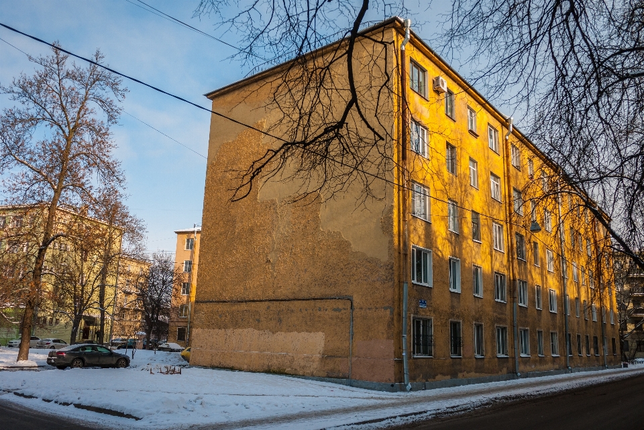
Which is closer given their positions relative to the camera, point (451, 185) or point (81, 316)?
point (451, 185)

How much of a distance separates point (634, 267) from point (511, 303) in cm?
1523

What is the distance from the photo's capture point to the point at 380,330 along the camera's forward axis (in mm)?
18109

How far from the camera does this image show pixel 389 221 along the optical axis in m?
18.8

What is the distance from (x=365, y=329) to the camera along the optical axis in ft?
60.6

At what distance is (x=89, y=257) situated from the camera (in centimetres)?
3005

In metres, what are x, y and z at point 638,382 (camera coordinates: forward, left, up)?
(25.91, -15.65, -8.30)

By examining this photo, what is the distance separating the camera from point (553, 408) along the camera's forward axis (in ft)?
46.1

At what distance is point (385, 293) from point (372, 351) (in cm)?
203

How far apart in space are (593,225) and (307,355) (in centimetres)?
1167

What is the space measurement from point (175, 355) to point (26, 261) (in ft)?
57.3

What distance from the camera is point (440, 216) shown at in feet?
70.8

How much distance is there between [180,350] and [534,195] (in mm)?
46705

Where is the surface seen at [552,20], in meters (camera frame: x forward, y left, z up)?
(5.45, -2.40, 2.02)

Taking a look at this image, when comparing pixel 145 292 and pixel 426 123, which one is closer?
pixel 426 123

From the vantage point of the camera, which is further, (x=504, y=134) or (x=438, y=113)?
(x=504, y=134)

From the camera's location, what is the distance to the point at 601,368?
39.7m

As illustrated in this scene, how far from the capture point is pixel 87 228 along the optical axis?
83.3 feet

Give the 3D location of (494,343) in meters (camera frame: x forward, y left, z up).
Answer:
(24.09, -7.95, -5.89)

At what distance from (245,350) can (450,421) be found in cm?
1200

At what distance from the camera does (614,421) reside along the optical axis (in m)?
11.6

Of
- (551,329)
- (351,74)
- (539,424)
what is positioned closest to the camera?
(351,74)

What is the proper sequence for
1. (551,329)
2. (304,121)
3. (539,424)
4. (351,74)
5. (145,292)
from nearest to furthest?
(351,74), (304,121), (539,424), (551,329), (145,292)
